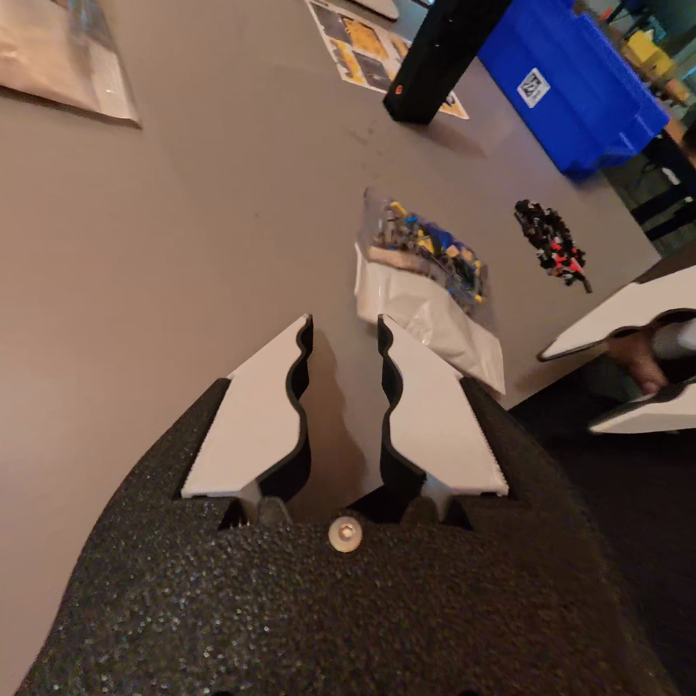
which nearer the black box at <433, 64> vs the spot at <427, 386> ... The spot at <427, 386>.
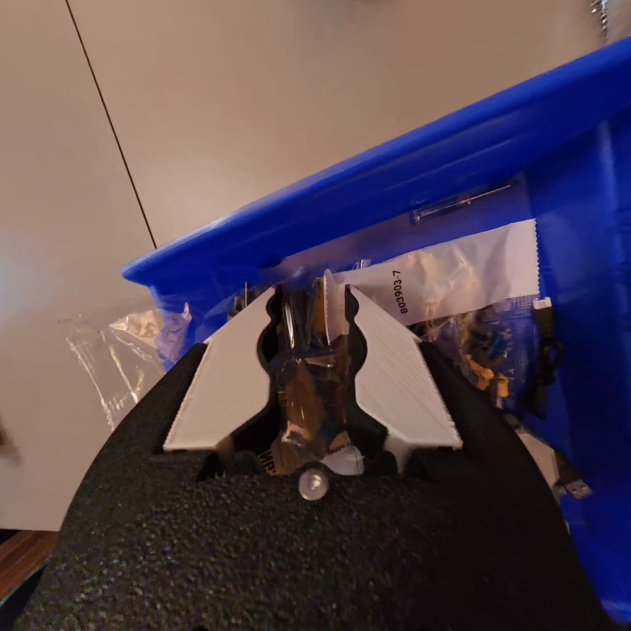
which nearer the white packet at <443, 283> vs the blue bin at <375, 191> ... The blue bin.
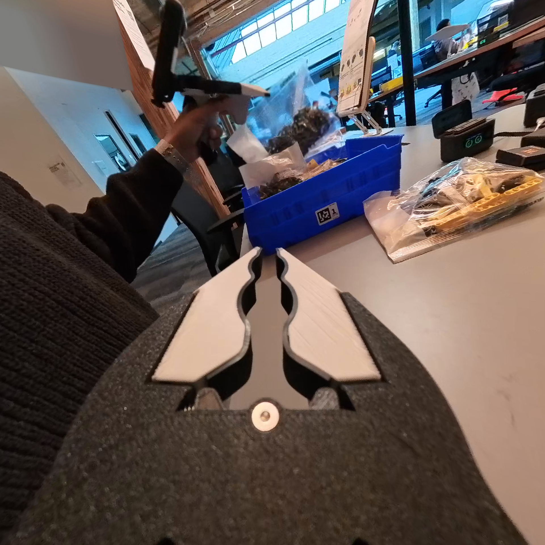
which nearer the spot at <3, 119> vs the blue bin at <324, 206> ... The blue bin at <324, 206>.
